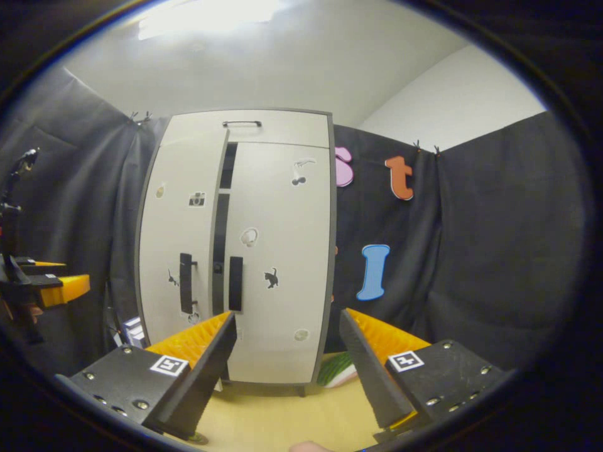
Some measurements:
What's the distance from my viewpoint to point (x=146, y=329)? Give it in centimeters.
36.5 centimeters.
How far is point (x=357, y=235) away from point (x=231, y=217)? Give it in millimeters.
633 millimeters.
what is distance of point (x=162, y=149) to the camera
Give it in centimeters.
43.6 centimeters.
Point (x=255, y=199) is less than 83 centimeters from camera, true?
Yes.
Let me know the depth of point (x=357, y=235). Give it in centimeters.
90.8 centimeters.
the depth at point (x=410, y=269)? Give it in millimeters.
924 millimeters.
